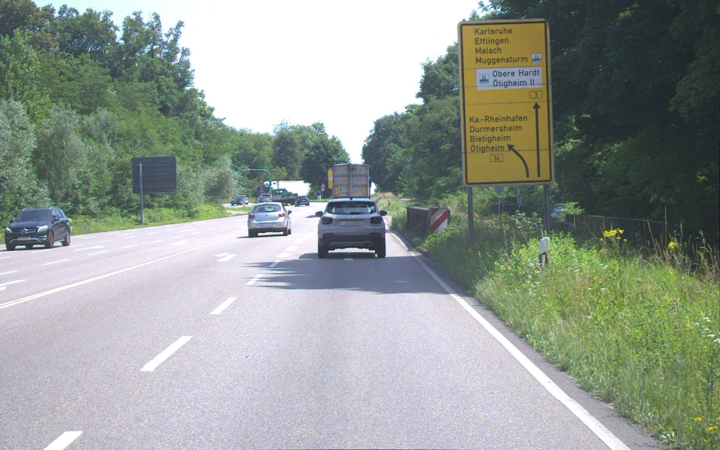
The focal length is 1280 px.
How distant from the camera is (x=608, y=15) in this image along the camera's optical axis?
28662mm

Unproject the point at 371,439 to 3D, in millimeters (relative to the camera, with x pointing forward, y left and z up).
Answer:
(8360, -86, -1414)

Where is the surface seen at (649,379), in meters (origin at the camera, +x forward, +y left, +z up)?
(9.67, -2.20, -1.19)

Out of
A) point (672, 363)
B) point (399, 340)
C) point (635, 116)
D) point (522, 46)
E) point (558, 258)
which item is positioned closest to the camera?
point (672, 363)

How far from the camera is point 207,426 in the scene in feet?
28.9

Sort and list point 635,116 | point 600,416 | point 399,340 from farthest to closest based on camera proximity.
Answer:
point 635,116 > point 399,340 > point 600,416

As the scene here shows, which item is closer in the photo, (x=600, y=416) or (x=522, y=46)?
(x=600, y=416)

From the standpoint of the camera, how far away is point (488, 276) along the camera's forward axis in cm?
2053

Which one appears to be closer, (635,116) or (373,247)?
(635,116)

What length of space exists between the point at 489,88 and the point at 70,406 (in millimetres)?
21212

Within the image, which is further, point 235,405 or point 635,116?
point 635,116

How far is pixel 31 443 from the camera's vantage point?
817 centimetres

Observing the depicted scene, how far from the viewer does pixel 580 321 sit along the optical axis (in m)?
13.7

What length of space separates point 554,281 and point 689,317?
22.2 feet

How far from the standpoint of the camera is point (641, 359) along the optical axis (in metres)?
10.6

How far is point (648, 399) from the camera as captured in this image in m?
9.37

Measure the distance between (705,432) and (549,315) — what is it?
283 inches

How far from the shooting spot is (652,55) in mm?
26892

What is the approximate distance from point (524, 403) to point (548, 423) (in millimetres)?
961

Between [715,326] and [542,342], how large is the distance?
4.18m

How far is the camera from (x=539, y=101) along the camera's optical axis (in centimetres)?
2965

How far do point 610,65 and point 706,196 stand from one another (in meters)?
12.6

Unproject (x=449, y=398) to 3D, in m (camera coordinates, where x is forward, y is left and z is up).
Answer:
(10.09, -0.72, -1.39)
